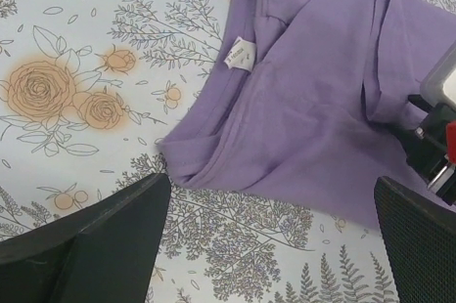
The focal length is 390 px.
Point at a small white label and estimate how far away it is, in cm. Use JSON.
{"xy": [242, 56], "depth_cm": 30.3}
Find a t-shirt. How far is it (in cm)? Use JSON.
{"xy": [283, 130], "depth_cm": 30.6}
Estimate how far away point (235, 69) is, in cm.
30.6
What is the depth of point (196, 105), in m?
0.294
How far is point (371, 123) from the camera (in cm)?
33.7
